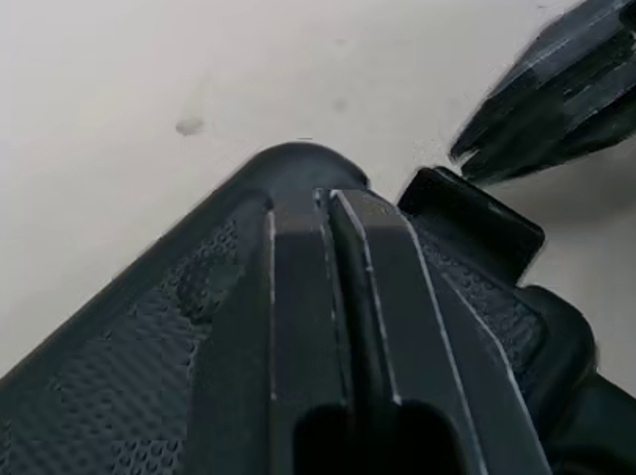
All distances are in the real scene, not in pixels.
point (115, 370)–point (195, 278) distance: 0.020 m
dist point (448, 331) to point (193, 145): 0.149 m
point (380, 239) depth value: 0.075 m
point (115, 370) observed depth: 0.101 m
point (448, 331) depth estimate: 0.064 m
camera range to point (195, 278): 0.106 m
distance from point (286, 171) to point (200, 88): 0.109 m
